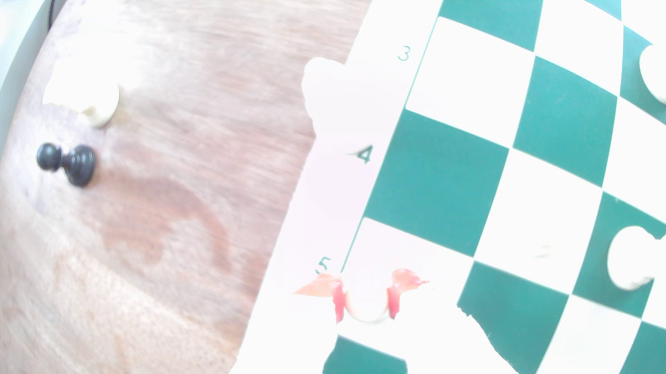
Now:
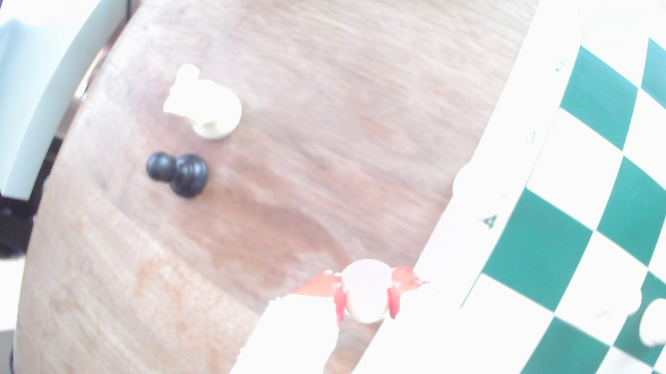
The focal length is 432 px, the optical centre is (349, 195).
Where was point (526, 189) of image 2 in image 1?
[405, 111]
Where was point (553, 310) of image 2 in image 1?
[470, 254]
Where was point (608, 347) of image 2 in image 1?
[565, 296]
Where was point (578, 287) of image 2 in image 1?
[501, 221]
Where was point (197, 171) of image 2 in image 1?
[83, 159]
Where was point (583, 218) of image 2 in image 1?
[491, 134]
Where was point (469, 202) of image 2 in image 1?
[329, 133]
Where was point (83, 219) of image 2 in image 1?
[15, 227]
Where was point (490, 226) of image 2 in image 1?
[366, 160]
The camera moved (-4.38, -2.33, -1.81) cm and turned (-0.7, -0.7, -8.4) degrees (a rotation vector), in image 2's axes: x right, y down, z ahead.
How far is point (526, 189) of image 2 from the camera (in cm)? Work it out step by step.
In image 1: (405, 111)
Lens distortion: too large to triangulate
Depth ≈ 15.2 cm
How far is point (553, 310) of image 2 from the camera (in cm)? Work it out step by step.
In image 1: (470, 254)
Lens distortion: too large to triangulate
Depth ≈ 14.5 cm
